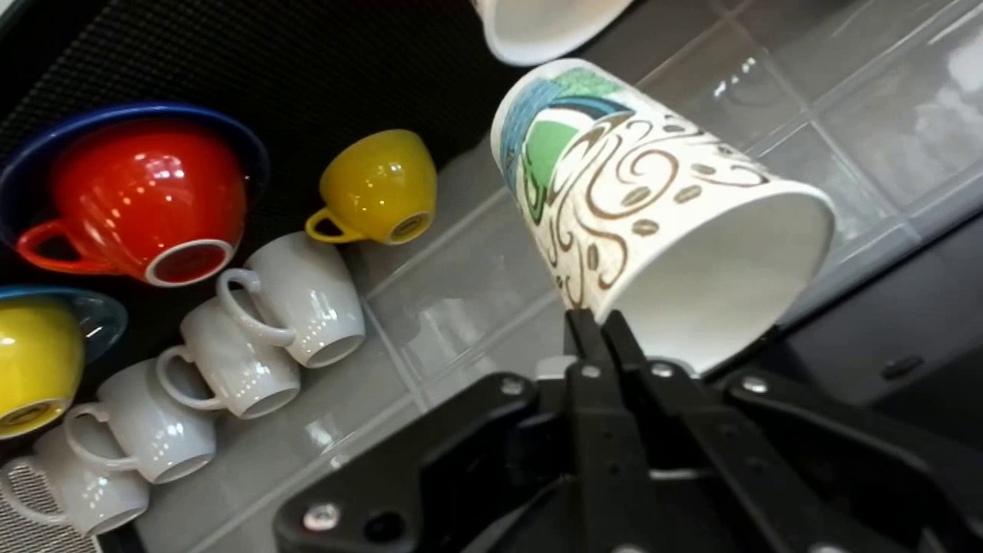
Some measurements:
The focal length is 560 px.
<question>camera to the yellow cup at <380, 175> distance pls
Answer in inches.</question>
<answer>17.1 inches</answer>
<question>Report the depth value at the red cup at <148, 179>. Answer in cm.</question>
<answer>28.4 centimeters</answer>
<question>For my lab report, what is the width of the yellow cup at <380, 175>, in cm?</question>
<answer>9.1 centimeters</answer>
